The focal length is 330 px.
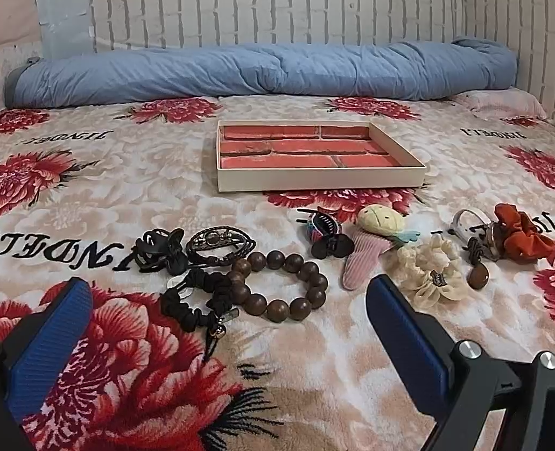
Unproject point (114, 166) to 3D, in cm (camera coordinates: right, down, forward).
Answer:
(-28.4, -10.1, 52.7)

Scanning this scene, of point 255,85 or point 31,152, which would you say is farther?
point 255,85

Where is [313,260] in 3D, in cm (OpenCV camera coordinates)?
(3.8, 3.7, 35.1)

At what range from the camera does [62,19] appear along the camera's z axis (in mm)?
1041

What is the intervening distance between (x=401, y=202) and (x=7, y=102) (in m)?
1.274

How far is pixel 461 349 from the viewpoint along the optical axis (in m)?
0.075

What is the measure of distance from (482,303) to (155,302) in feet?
1.024

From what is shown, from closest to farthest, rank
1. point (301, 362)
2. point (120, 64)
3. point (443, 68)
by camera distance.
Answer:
point (301, 362), point (120, 64), point (443, 68)

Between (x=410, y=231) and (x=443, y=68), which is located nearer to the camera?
(x=410, y=231)

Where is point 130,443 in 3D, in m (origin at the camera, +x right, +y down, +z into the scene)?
(-0.083, 0.139, 0.159)

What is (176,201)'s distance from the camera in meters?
0.436

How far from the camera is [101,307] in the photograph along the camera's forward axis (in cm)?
25.8

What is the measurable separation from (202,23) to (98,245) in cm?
123.5

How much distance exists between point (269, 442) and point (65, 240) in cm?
32.4

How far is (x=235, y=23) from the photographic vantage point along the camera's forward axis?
4.016 feet

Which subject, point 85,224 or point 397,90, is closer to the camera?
point 85,224

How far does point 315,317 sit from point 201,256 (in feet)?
0.407

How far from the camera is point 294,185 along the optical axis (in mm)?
469

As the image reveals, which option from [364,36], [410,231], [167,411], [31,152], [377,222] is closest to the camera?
[167,411]

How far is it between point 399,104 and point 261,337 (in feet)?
3.179

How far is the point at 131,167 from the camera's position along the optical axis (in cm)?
52.0

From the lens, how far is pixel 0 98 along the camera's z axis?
0.814 m

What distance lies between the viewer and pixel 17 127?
763mm
